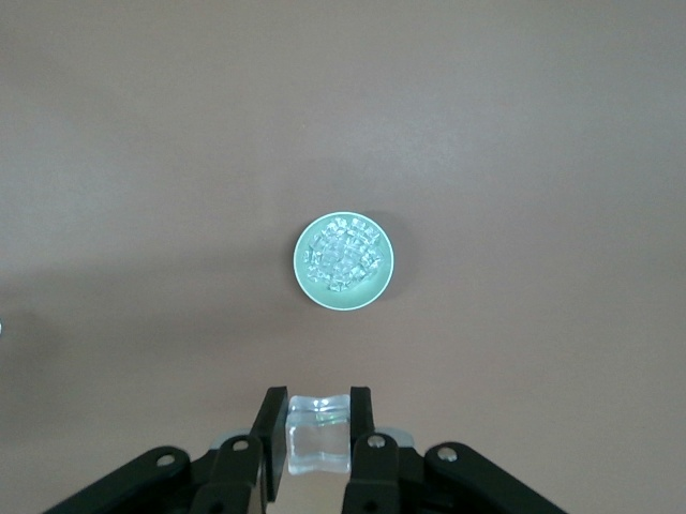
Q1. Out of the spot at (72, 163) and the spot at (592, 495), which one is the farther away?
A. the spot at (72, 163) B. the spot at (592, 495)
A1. B

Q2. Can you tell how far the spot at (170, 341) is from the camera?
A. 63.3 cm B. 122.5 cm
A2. A

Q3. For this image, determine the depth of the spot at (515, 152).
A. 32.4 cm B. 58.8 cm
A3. B

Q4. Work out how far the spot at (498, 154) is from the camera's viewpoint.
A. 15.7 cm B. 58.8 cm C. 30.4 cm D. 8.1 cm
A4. B

